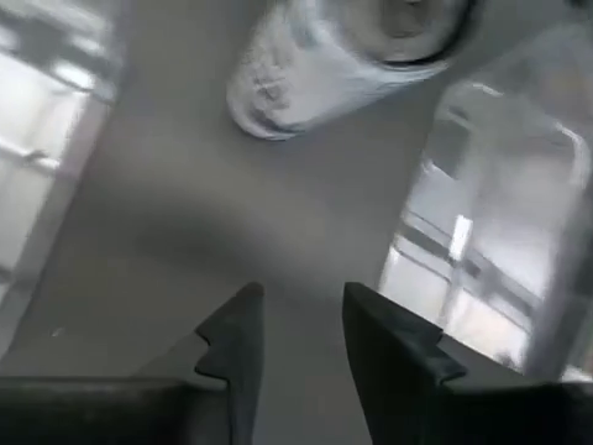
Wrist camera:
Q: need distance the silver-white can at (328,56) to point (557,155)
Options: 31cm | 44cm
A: 31cm
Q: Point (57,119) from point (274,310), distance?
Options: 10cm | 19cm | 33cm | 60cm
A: 19cm
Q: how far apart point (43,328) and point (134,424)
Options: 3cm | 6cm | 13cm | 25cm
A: 25cm
